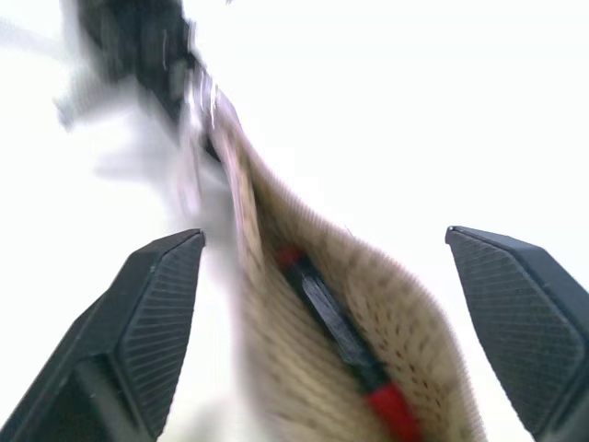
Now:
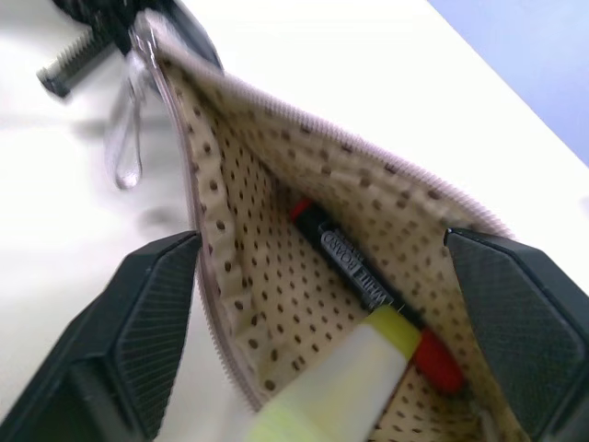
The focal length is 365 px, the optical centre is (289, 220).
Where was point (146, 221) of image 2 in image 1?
hidden
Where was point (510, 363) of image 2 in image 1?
on the gripper
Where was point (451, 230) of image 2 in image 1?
on the gripper
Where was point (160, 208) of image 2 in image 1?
hidden
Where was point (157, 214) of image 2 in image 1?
hidden
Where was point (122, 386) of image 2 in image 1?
on the gripper
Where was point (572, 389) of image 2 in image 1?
on the gripper
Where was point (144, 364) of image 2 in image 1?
on the gripper
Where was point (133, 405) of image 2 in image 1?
on the gripper
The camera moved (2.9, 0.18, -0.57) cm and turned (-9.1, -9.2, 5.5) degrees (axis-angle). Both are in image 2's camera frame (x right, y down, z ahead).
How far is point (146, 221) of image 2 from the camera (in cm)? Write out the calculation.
Same point in image 1: hidden, so can't triangulate
Depth by eye ~ 18.4 cm
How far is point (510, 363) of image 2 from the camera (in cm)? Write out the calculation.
Same point in image 1: it moves with the camera, so can't triangulate
Depth by eye ~ 7.2 cm
